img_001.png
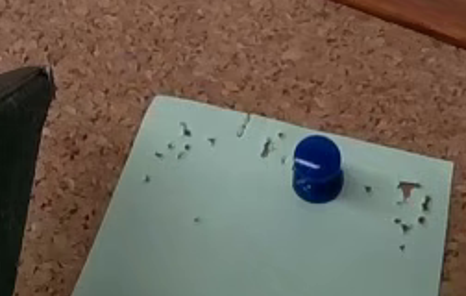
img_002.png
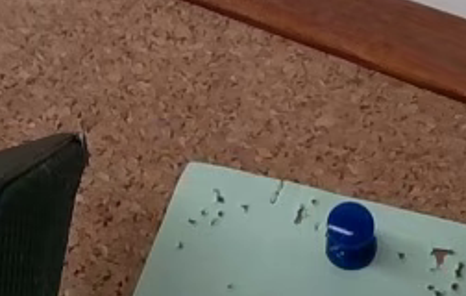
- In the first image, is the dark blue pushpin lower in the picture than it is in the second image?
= no
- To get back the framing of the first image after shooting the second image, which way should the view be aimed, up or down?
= down
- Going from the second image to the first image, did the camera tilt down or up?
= down
